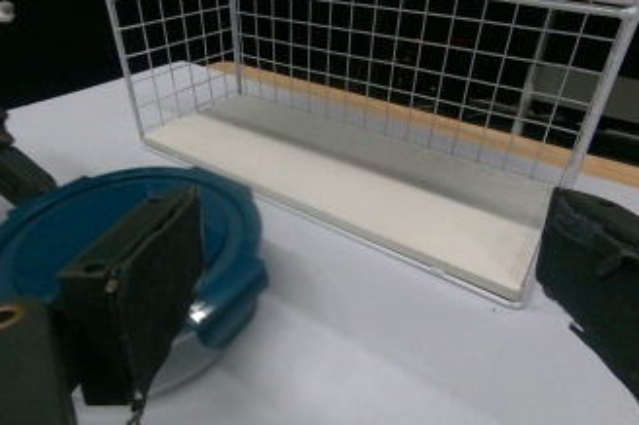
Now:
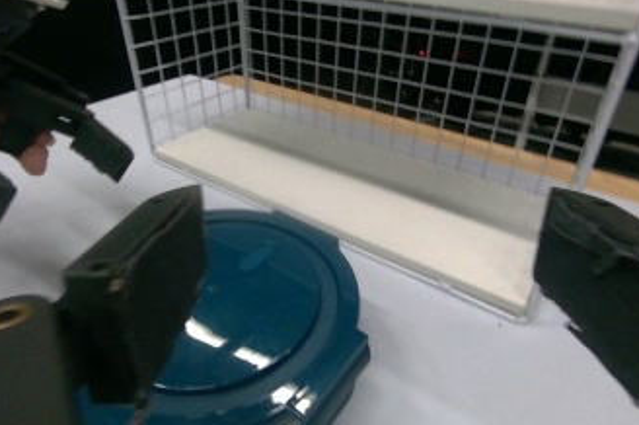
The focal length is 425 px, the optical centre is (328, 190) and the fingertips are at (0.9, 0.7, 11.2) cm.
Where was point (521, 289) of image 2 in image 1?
[515, 274]
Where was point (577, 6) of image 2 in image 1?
out of view
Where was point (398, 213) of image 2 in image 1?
[390, 198]
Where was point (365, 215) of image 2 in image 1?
[357, 200]
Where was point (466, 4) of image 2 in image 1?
out of view
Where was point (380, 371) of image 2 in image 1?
[364, 352]
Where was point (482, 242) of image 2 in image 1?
[475, 227]
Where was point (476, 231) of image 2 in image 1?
[469, 215]
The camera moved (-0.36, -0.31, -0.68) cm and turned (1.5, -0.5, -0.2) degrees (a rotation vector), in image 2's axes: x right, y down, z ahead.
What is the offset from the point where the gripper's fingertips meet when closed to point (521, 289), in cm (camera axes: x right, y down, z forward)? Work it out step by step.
Same point in image 1: (515, 274)
Lens distortion: small
Without the rotation = (515, 274) rotated by (-1.5, 0.5, 0.2) degrees = (520, 287)
Disparity in y = 287 - 289 = -2 px, too small to triangulate
Estimated depth ≈ 29.7 cm
Right of the camera = (x - centre x) × depth / focal length = (521 - 328) × 29.7 / 425 = 13.5 cm
Down from the camera = (y - centre y) × depth / focal length = (289 - 190) × 29.7 / 425 = 6.9 cm
From the fingertips = (right, down, depth) - fingertips = (13.5, 6.9, 29.7) - (0.9, 0.7, 11.2) = (12.6, 6.2, 18.5) cm
Between the fingers? no
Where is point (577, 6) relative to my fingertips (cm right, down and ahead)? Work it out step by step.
Same point in image 1: out of view, so can't triangulate
Estimated depth ≈ 18.7 cm
Right of the camera ≈ 11.1 cm
Down from the camera ≈ -8.2 cm
From the fingertips = (right, down, depth) - fingertips = (11.1, -8.2, 18.7) - (0.9, 0.7, 11.2) = (10.2, -8.9, 7.5) cm
Between the fingers? no
